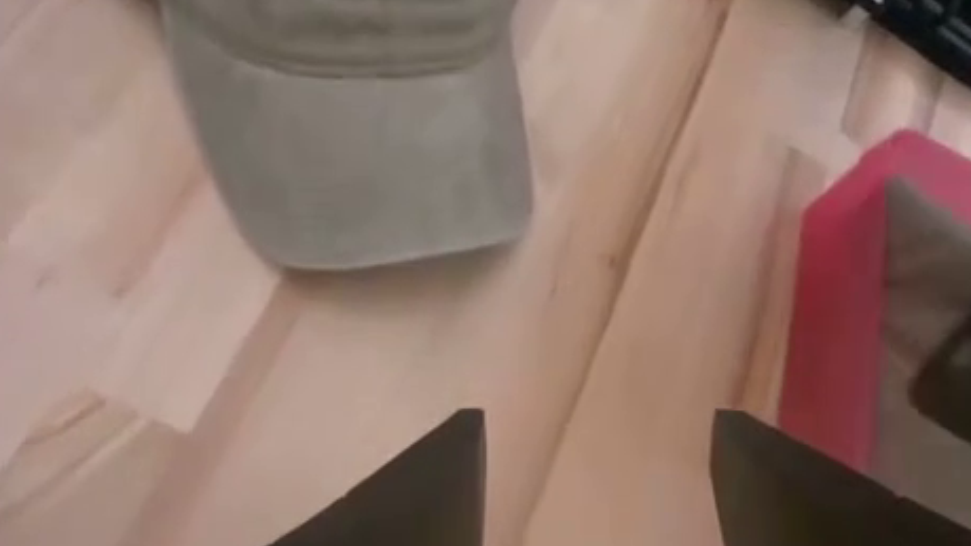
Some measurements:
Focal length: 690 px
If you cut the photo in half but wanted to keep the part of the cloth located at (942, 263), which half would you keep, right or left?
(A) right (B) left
A
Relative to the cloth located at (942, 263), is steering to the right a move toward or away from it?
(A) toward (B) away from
A
